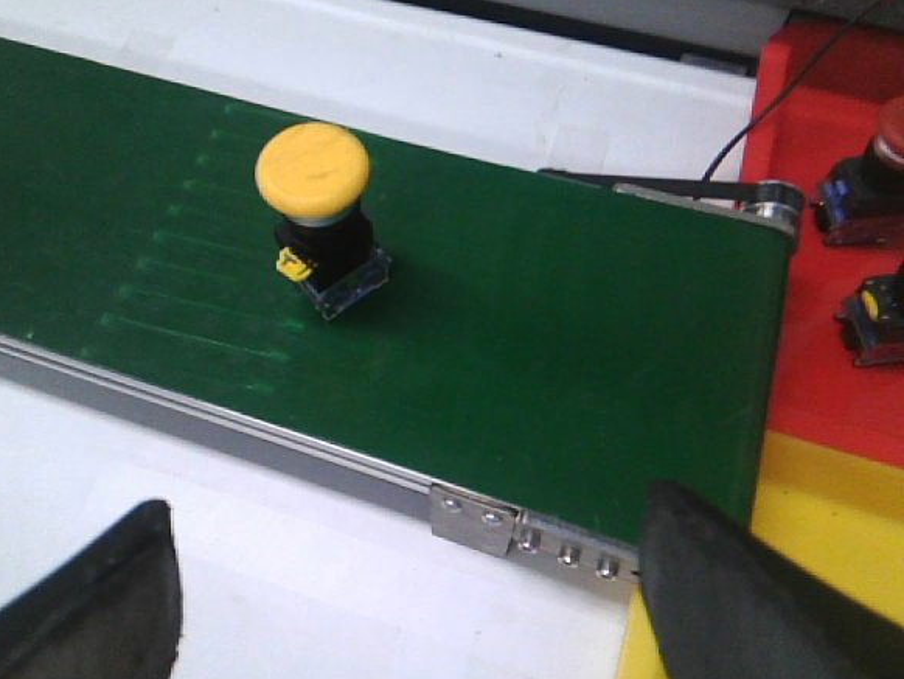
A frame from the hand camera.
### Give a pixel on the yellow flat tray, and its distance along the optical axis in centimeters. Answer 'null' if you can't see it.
778,529, 33.4 cm

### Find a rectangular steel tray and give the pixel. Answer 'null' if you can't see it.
null

